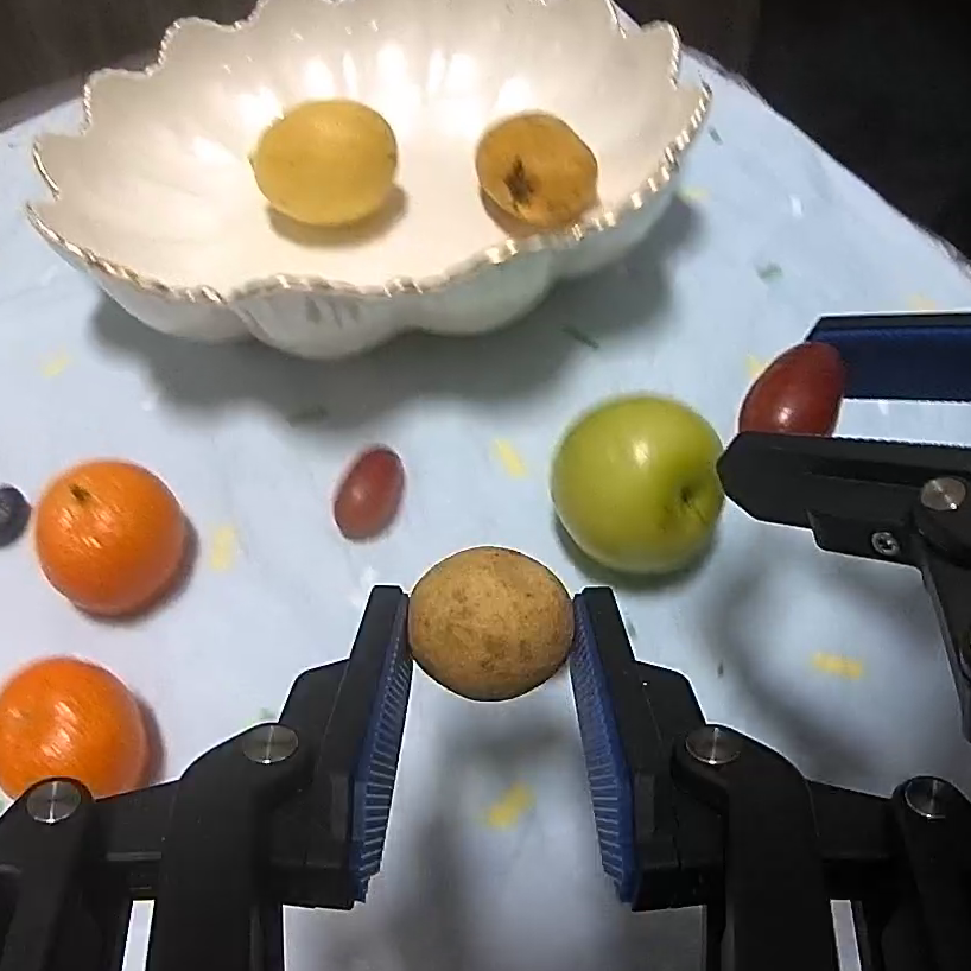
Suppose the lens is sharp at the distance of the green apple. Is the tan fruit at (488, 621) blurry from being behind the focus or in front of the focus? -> in front of the focus
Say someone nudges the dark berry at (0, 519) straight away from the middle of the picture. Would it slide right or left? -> left
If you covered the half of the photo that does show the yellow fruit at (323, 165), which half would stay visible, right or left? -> right
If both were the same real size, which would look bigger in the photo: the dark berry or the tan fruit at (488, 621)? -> the tan fruit
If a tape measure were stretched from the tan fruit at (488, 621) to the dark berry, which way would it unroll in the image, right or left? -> left
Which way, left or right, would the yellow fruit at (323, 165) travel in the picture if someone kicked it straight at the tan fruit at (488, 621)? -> right
